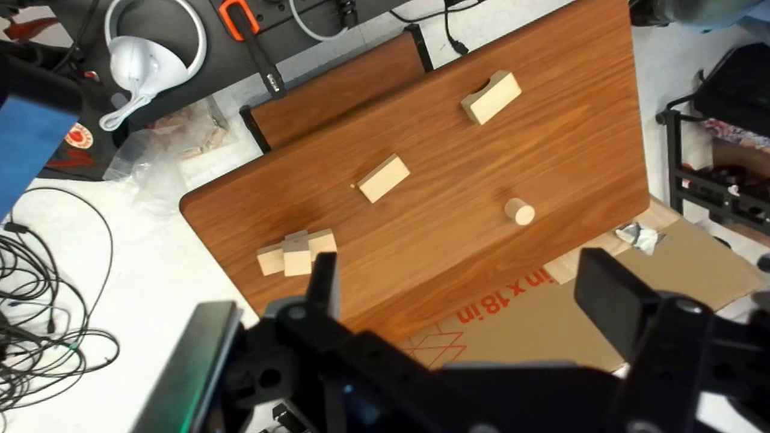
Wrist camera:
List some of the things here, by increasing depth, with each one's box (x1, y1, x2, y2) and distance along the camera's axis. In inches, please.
1. white headphones: [99, 0, 207, 131]; 16.7 in
2. black orange tool: [211, 0, 286, 99]; 17.5 in
3. rectangular wooden block: [281, 239, 312, 277]; 18.6 in
4. rectangular wooden block: [257, 244, 284, 276]; 19.7 in
5. rectangular wooden block: [461, 70, 522, 125]; 20.0 in
6. rectangular wooden block: [358, 154, 410, 203]; 20.7 in
7. wooden cylinder: [504, 198, 535, 226]; 22.6 in
8. brown cardboard box: [401, 219, 763, 370]; 24.6 in
9. clear plastic bag: [103, 98, 232, 216]; 39.5 in
10. black cable: [0, 187, 120, 421]; 53.2 in
11. black bag: [692, 43, 770, 137]; 53.2 in
12. black metal rack: [656, 95, 770, 236]; 58.0 in

